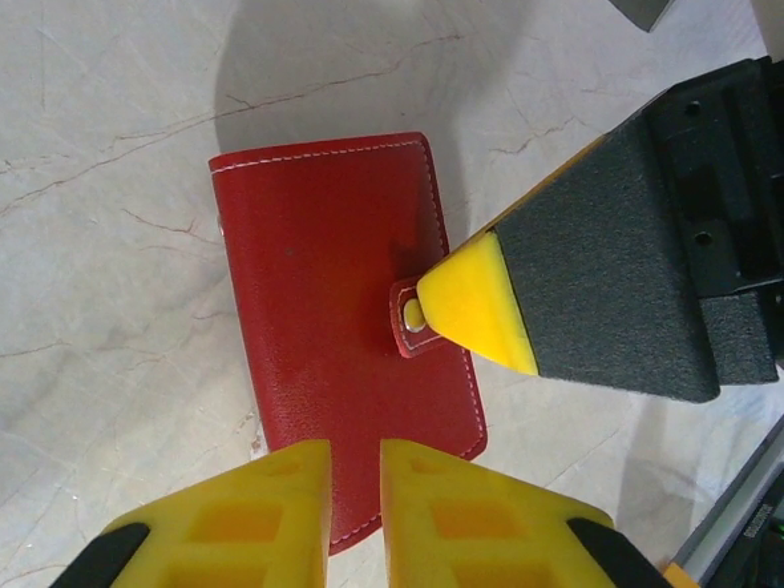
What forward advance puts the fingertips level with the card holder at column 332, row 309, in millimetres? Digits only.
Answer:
52
